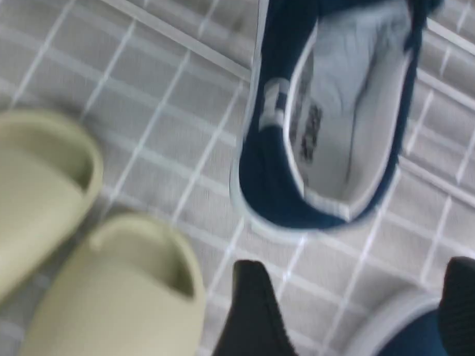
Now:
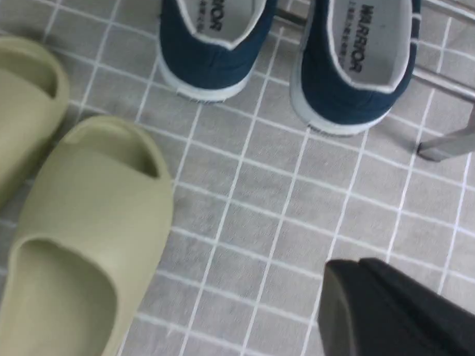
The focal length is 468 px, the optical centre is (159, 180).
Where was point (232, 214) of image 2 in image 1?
hidden
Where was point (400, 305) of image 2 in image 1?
on the gripper
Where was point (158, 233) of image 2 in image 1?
out of view
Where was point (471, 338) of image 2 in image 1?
on the gripper
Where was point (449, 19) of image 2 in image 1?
out of view
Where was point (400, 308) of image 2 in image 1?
on the gripper
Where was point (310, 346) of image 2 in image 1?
out of view
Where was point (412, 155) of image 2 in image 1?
out of view
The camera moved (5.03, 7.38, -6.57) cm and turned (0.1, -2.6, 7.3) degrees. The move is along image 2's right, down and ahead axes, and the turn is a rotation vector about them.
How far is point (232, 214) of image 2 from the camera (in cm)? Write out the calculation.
In image 1: hidden, so can't triangulate
Estimated depth ≈ 40.8 cm
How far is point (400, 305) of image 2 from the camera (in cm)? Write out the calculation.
In image 1: it moves with the camera, so can't triangulate
Estimated depth ≈ 9.4 cm
